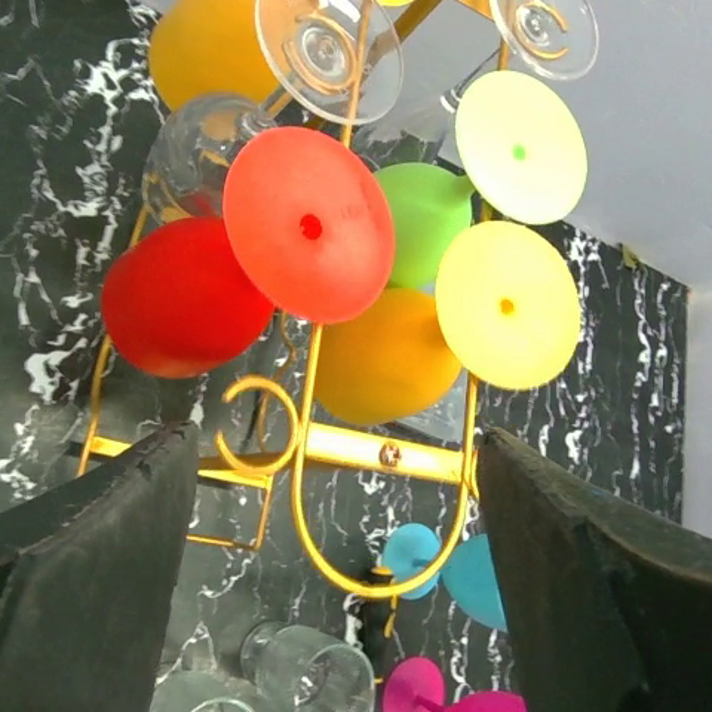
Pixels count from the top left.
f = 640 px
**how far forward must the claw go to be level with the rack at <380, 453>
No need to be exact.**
5 cm

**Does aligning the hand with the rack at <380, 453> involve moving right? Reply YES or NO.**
YES

